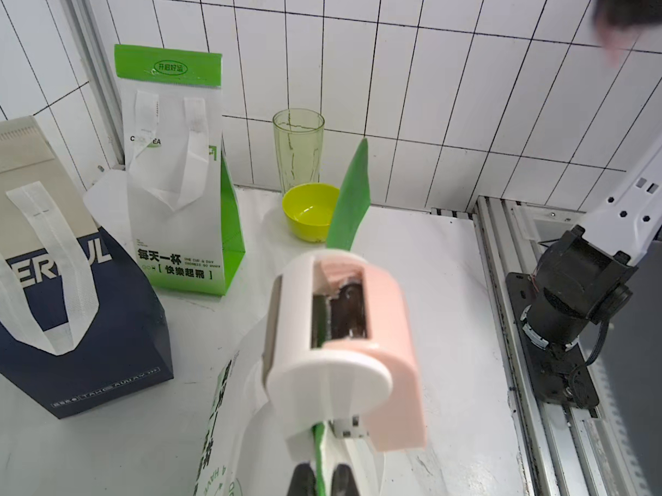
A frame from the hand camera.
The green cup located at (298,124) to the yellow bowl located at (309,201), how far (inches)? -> 4.7 in
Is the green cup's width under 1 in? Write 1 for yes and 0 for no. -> 0
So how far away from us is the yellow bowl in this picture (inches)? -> 24.9 in
